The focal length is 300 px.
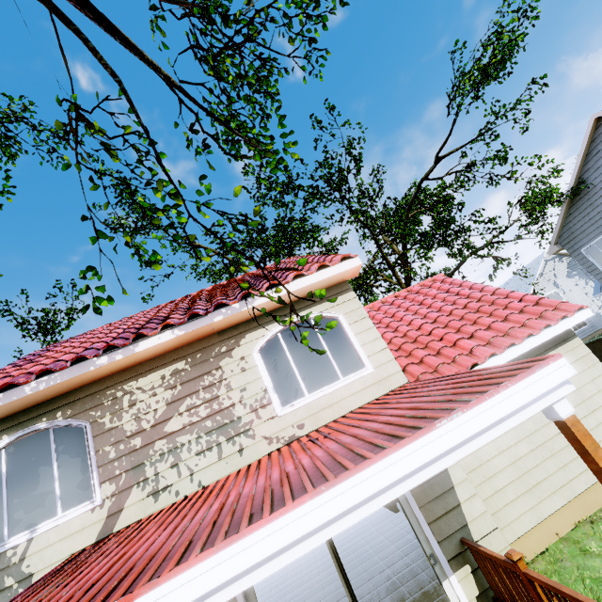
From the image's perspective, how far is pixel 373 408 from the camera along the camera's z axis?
4656mm

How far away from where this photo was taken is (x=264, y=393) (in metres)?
5.57

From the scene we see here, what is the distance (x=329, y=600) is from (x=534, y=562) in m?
4.33

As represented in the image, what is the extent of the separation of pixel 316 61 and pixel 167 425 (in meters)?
7.88

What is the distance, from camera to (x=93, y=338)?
7.16m

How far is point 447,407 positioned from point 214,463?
4014 mm

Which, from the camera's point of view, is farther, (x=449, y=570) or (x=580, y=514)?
(x=580, y=514)

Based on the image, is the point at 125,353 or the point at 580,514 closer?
the point at 125,353

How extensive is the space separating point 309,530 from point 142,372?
15.4 feet

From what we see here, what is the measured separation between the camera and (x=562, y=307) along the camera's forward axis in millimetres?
7488

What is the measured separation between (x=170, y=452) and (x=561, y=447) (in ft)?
25.6

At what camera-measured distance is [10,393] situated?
496cm

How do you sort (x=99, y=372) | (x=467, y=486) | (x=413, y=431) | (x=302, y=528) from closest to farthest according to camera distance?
(x=302, y=528) → (x=413, y=431) → (x=467, y=486) → (x=99, y=372)

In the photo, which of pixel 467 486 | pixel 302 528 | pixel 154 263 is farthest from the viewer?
pixel 467 486

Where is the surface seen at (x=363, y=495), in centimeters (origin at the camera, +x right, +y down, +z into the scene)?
(45, 141, 218)

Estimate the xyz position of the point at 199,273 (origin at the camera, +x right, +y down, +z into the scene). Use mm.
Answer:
(-8803, -2416, 26203)

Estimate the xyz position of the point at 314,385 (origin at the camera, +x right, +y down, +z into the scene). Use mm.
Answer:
(259, 1599, 5719)

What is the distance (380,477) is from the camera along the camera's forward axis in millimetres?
2236

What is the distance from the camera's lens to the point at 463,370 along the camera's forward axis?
257 inches

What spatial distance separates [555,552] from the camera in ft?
17.6

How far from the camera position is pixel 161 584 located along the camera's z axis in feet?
6.32

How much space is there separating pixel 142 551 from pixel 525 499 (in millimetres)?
6834

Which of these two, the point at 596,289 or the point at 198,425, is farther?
the point at 596,289
